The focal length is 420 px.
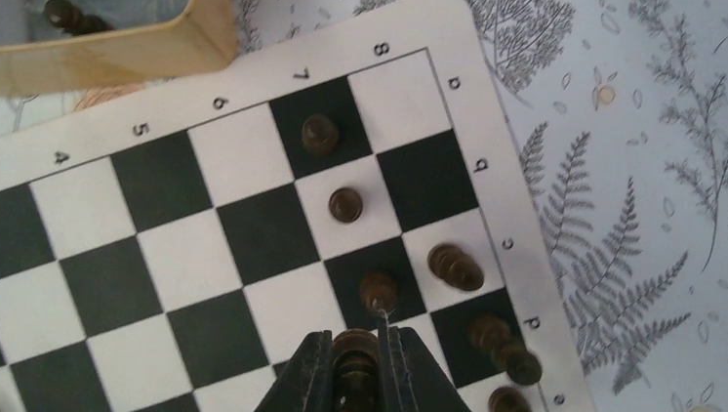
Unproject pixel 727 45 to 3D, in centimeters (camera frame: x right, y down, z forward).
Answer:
(16.3, -7.2, 19.1)

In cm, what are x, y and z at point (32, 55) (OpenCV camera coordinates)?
(-11.1, -5.1, 13.6)

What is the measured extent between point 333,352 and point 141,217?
129 millimetres

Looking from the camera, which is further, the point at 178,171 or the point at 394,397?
the point at 178,171

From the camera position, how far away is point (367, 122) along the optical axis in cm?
18.5

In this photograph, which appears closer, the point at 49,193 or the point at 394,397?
the point at 394,397

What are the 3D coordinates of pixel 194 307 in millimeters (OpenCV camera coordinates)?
(-75, 45, 184)

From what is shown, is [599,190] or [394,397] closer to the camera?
[394,397]

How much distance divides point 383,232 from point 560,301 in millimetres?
86

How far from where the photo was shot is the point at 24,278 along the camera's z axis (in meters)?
0.181

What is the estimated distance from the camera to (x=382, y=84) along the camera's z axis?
0.184m

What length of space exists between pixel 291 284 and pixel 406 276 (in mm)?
51

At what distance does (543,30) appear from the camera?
0.614ft

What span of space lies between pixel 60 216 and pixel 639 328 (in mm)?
265

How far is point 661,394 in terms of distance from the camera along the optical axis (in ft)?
0.636

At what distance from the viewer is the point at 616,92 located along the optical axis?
18.9cm

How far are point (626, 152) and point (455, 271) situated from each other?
0.326 feet

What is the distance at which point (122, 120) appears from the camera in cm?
18.0

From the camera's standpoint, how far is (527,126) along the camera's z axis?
18.8 cm

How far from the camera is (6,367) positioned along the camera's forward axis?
18.1 centimetres

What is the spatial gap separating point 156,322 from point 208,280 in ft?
0.098
